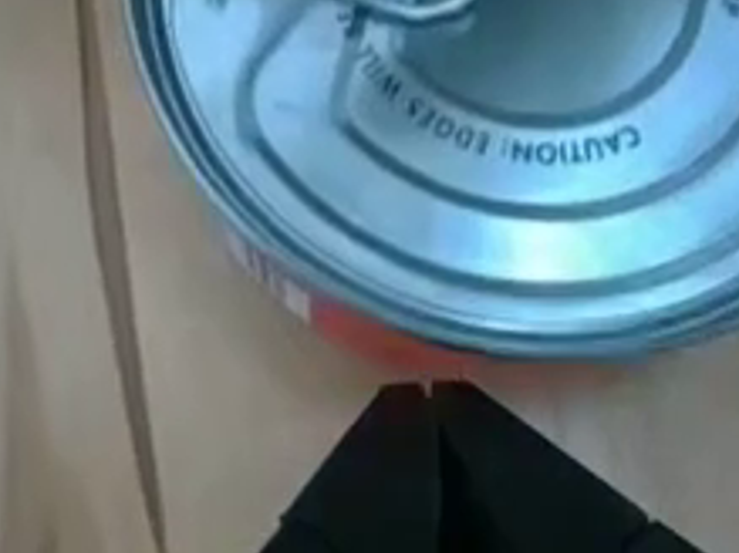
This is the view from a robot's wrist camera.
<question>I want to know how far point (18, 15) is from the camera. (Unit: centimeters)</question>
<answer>14.0 centimeters</answer>
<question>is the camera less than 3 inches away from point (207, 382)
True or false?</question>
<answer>false</answer>
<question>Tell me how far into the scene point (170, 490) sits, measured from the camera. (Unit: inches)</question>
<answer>5.1 inches</answer>
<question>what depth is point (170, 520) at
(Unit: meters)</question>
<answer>0.128 meters</answer>
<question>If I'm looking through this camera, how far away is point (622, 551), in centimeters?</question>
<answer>7.2 centimeters</answer>
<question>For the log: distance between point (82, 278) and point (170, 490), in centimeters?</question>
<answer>2.8 centimeters</answer>
